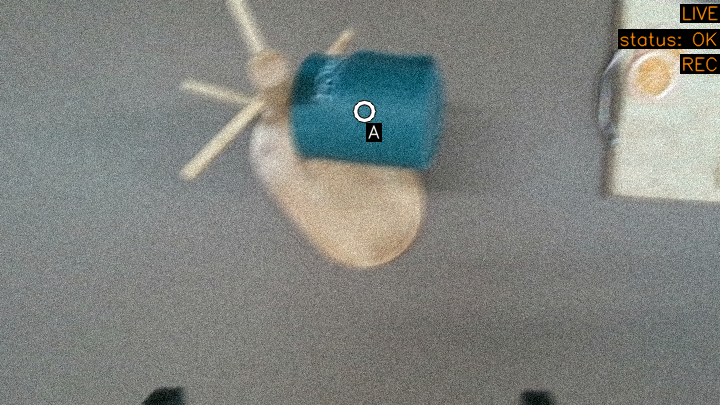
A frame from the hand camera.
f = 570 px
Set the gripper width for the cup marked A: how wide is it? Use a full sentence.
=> A grasp on the cup marked A requires a jaw opening of about 0.112 meters.
